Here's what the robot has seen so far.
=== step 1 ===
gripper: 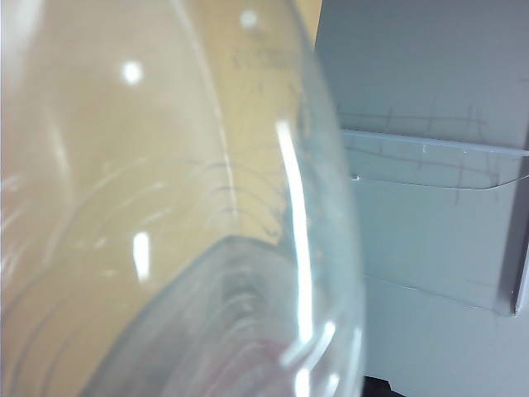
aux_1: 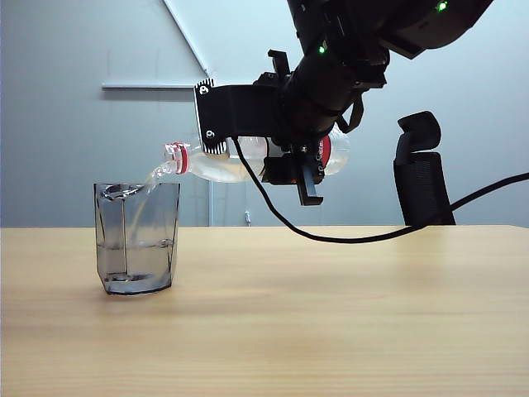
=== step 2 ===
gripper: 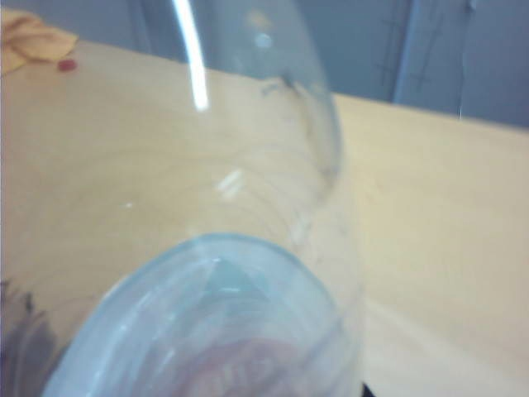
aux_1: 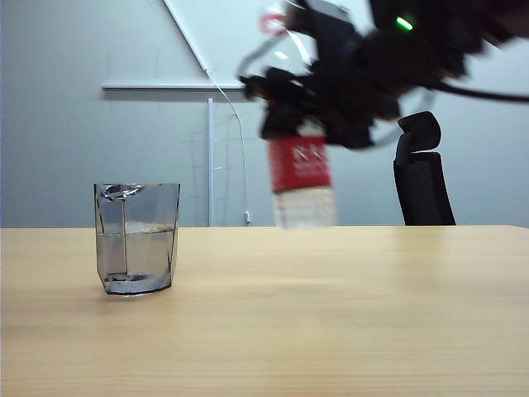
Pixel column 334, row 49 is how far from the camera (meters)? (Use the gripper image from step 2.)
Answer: Approx. 1.72 m.
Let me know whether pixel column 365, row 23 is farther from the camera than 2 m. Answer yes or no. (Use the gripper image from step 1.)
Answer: No.
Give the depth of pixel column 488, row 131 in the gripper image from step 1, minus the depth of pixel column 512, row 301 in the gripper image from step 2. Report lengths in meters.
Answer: 1.22 m.
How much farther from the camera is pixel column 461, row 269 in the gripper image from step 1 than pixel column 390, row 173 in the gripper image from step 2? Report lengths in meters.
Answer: 1.11 m.
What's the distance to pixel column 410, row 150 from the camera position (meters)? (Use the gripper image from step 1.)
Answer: Approx. 1.59 m.
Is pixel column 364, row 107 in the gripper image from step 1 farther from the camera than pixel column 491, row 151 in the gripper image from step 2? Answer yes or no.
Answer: Yes.
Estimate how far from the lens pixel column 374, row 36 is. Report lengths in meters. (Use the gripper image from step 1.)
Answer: Approx. 1.62 m.
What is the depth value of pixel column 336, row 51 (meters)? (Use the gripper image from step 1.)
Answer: Approx. 1.68 m.
